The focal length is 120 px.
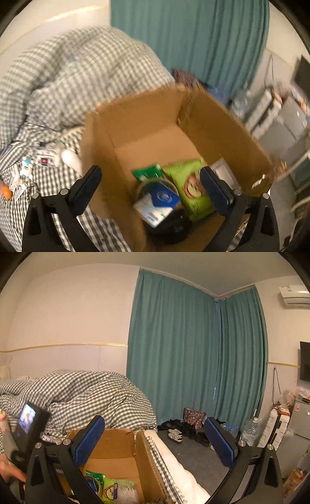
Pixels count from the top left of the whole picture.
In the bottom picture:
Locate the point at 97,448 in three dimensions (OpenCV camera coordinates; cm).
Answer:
(-21.8, 25.2, 36.4)

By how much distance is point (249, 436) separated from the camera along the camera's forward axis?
3.273ft

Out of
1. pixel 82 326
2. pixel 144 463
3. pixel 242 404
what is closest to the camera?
pixel 144 463

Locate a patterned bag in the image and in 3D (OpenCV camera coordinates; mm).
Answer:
[193,417], at (627, 565, 1802)

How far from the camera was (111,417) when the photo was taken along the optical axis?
532 mm

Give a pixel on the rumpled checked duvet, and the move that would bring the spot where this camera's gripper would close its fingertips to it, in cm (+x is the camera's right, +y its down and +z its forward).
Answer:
(87,391), offset (-35.8, 1.6, 43.0)

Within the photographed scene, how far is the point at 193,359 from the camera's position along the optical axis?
1.780 metres

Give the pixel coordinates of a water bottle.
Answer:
(251,430)

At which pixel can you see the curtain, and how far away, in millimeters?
(184, 349), 1701 millimeters

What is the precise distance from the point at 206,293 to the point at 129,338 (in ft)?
5.786

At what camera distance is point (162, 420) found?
1.783 m

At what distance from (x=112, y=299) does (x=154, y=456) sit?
64.77 inches

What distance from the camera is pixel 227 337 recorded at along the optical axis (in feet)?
5.816

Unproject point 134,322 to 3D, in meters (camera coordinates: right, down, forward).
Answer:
(-0.265, -0.741, 1.355)

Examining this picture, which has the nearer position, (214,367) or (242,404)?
(242,404)

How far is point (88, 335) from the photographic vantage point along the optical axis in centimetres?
117.7

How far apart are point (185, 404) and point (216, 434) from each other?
6.221 feet

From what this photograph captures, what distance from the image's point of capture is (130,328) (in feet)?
4.432

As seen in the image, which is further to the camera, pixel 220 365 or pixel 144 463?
pixel 220 365

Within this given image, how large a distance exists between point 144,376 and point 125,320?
759 mm

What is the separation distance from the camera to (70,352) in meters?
1.130
